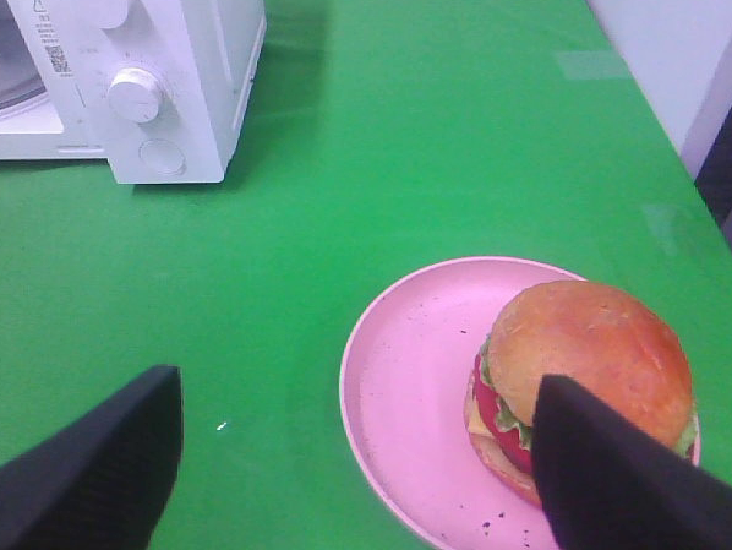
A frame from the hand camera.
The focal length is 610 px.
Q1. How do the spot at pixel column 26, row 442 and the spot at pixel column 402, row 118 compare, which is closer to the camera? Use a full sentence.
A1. Out of the spot at pixel column 26, row 442 and the spot at pixel column 402, row 118, closest to the camera is the spot at pixel column 26, row 442.

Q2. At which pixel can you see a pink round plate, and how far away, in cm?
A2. column 407, row 404, 39.8 cm

